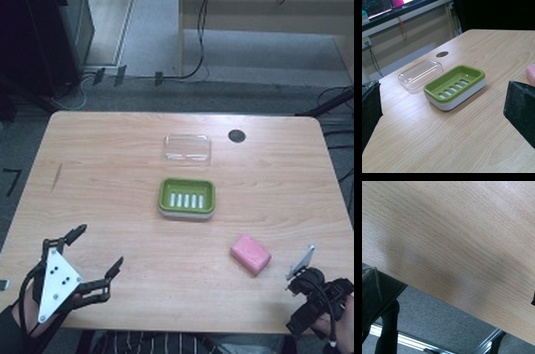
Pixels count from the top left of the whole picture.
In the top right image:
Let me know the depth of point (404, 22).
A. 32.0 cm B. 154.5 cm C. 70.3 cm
B

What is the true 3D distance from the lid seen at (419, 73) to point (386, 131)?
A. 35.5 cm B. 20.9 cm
B

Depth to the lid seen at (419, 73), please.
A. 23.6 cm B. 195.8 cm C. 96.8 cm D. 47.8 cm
D

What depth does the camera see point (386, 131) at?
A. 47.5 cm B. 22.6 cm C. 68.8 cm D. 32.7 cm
D

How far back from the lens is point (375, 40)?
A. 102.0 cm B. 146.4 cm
B

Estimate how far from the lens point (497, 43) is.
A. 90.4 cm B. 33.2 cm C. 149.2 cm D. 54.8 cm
D

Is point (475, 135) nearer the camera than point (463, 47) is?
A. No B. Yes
B

